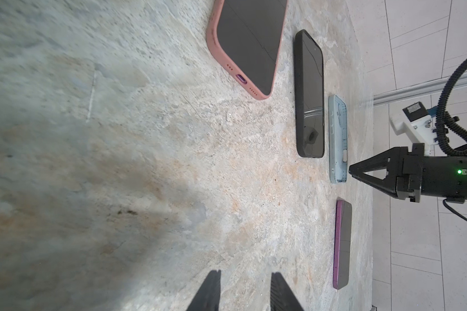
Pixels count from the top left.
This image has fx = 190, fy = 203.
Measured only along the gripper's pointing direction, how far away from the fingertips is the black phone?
~20.3 centimetres
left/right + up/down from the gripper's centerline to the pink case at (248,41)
right: 0.5 centimetres, then up: 10.8 centimetres
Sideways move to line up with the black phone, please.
right: 8.8 centimetres
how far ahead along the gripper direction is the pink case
~12.6 centimetres
